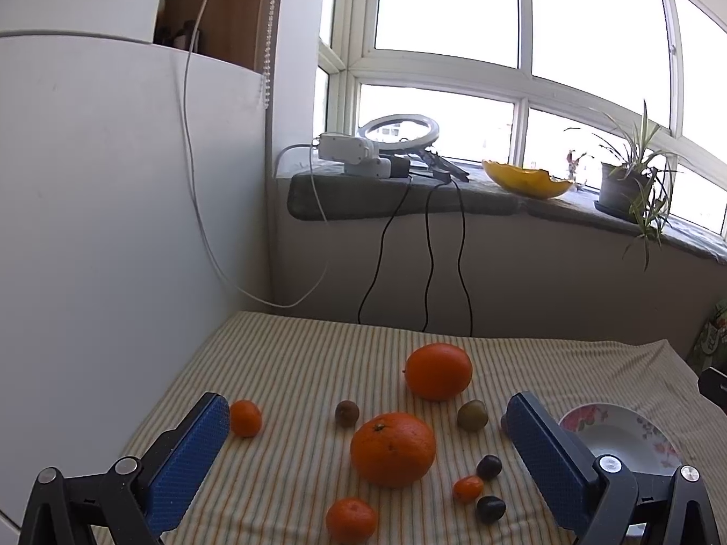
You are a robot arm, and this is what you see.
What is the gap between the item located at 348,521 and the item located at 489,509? 84 millimeters.
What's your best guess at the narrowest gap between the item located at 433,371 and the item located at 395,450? 71 millimeters.
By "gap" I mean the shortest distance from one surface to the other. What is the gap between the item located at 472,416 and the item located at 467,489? 72 millimeters.
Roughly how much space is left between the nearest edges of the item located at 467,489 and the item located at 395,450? 28 millimeters.
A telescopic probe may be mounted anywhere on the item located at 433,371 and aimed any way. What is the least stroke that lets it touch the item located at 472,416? 19 millimeters.
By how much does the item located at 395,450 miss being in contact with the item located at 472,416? 69 millimeters.
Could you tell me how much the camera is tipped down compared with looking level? 23 degrees.
